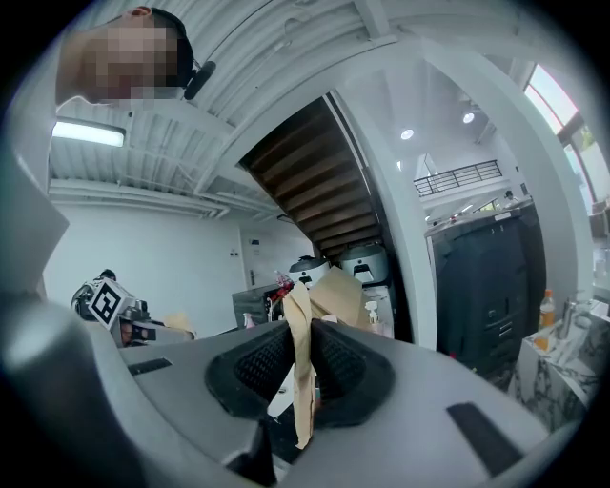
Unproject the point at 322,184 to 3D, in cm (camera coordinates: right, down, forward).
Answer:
(23.7, -86.4, 189.2)

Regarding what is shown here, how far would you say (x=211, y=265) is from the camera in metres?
2.288

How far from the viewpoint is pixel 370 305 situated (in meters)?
0.458

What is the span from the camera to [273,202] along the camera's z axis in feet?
9.507

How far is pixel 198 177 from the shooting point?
1.752 metres

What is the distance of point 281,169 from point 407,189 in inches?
59.99

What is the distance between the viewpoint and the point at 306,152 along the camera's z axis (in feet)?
4.935

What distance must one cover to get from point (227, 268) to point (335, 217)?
7.151ft

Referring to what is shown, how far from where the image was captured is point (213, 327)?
2020 millimetres

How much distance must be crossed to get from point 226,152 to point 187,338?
1.820m

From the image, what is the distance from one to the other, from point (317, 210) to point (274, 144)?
1111mm

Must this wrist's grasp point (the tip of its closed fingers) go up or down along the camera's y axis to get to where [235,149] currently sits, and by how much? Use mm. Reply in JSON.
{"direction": "up", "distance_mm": 1141}

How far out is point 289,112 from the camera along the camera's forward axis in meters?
1.062

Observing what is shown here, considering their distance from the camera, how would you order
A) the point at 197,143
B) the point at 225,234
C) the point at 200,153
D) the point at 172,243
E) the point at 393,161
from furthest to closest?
the point at 225,234 > the point at 172,243 > the point at 200,153 > the point at 197,143 > the point at 393,161

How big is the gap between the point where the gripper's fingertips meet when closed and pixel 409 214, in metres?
0.769

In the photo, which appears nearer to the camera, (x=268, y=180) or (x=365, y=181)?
(x=365, y=181)

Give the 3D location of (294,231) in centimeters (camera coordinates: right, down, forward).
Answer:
(-33.5, -45.6, 416.3)

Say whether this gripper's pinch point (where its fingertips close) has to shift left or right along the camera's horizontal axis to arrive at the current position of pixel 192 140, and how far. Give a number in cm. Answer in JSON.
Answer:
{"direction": "left", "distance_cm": 132.7}

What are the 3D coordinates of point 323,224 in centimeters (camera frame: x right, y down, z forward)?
(30.5, -37.7, 240.0)

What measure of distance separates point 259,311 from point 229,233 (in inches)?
85.33

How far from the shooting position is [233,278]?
8.495 feet

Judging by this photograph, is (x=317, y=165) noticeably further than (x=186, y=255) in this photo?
No

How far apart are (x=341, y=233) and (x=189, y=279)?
8.811ft

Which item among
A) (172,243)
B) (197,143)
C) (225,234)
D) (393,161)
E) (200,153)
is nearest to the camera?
(393,161)

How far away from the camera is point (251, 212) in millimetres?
3257

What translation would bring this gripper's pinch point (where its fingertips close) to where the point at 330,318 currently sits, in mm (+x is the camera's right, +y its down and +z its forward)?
(104, 230, 420)

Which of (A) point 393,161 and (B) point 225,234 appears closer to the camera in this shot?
(A) point 393,161
